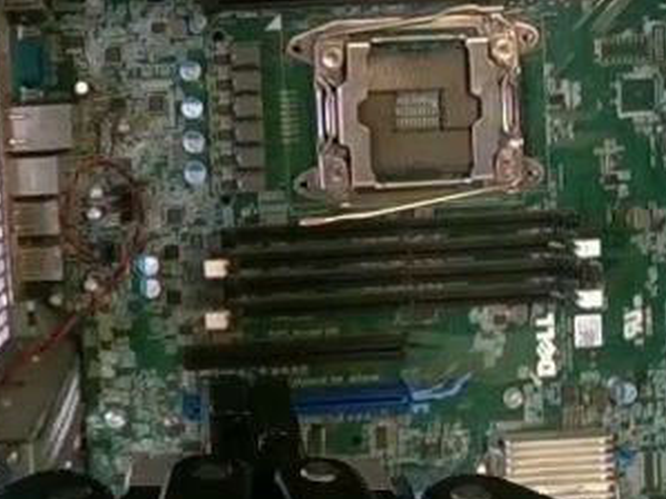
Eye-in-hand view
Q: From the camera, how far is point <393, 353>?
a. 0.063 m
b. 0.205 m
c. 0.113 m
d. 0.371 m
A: d
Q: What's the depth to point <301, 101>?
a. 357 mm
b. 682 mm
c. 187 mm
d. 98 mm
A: a
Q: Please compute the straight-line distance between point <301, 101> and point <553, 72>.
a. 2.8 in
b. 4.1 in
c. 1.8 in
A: b
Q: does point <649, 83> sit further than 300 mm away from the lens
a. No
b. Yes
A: b
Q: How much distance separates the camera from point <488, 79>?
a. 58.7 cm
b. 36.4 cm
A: b
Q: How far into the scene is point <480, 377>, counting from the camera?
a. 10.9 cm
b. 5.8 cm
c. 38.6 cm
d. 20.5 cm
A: c
